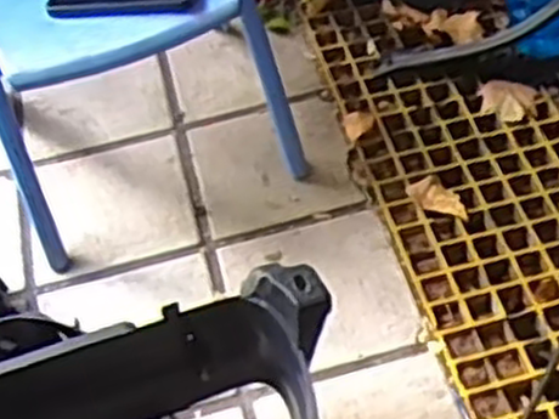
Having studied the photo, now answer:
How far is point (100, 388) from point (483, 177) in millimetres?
562

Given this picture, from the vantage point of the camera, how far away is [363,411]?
1.00 m

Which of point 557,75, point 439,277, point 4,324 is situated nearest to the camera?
point 4,324

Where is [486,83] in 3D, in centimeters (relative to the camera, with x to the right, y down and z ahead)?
(28.5, -17.4, 131.7)

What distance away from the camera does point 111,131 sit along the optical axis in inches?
52.11

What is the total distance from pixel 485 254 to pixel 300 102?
35.2 cm

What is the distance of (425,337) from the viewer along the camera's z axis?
104.2 centimetres

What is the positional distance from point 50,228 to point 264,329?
382mm

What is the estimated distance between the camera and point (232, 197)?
1217 mm

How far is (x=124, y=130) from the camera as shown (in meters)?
1.32

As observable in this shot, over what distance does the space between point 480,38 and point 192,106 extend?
416mm

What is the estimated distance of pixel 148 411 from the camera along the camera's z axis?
0.91 meters

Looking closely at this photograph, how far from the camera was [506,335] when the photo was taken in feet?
3.47

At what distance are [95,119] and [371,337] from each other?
52.2cm

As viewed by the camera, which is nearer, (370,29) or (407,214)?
(407,214)

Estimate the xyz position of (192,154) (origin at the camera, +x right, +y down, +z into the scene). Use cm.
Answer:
(-11.4, -7.2, 127.7)

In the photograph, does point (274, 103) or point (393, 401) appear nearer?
point (393, 401)

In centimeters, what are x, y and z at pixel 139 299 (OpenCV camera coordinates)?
(-16.0, 10.3, 111.8)

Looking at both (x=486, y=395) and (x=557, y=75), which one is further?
(x=557, y=75)

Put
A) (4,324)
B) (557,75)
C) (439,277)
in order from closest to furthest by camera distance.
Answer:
1. (4,324)
2. (439,277)
3. (557,75)

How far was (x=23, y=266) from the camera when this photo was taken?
46.10 inches

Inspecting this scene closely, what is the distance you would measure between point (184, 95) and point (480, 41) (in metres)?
0.42

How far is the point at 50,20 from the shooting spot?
3.360 ft
